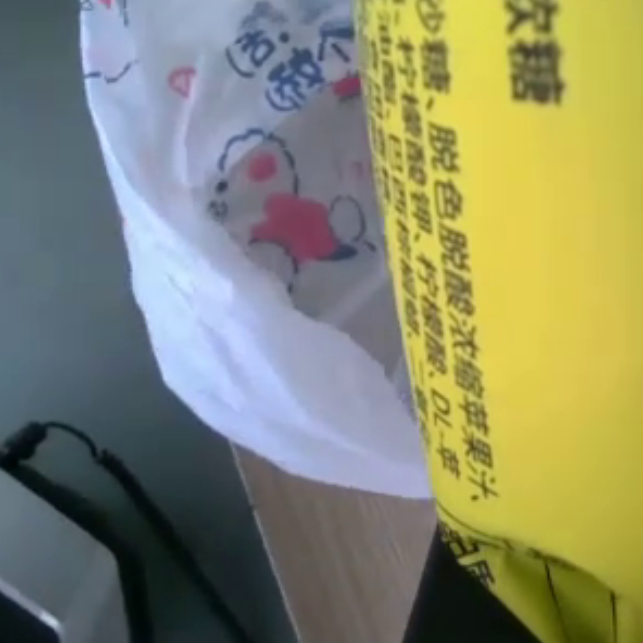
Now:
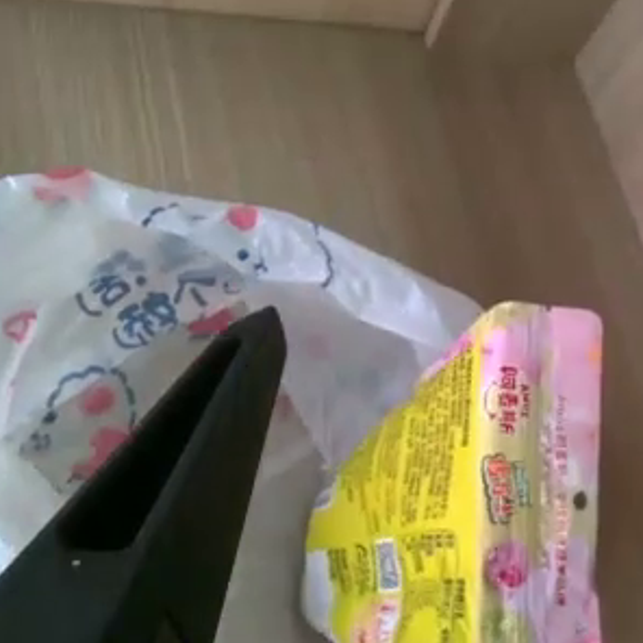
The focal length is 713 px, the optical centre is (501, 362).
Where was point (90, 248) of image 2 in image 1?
out of view
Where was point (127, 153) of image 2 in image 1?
out of view
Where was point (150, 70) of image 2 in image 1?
out of view
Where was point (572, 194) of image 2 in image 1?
out of view
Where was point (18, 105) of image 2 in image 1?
out of view
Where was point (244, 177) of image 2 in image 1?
out of view
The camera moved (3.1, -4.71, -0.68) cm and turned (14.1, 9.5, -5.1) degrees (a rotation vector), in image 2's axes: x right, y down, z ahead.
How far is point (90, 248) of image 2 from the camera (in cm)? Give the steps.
In image 1: out of view, so can't triangulate
Depth by eye ≈ 34.7 cm
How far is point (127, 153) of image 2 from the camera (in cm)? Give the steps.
In image 1: out of view, so can't triangulate
Depth by eye ≈ 45.3 cm
